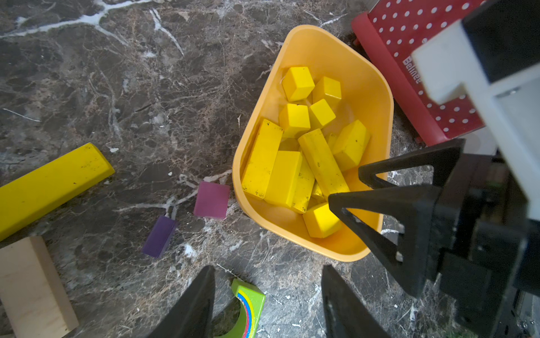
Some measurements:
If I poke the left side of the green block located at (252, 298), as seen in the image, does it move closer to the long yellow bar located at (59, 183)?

no

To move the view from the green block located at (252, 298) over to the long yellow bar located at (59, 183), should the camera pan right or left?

left

